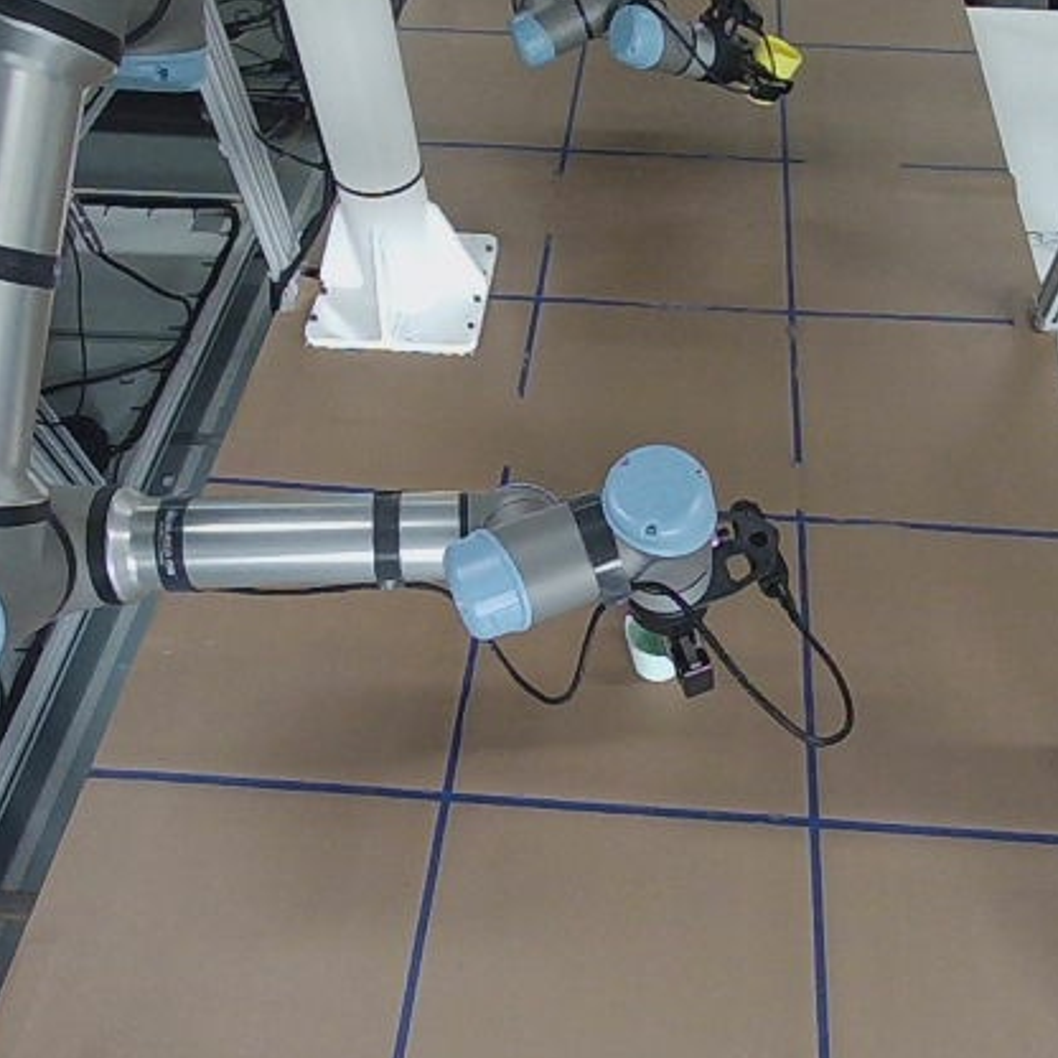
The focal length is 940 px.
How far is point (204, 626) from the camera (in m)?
1.141
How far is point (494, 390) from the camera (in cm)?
137.0
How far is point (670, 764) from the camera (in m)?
1.044
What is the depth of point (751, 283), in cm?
150.8
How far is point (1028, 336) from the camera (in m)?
1.426
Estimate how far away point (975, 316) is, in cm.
145.9
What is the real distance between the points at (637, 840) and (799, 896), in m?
0.176
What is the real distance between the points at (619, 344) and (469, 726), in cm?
63.8
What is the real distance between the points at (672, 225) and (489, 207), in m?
0.318
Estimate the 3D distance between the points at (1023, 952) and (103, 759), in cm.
99.5
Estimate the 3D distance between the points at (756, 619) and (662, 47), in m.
0.827
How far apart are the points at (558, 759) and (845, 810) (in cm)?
31.8
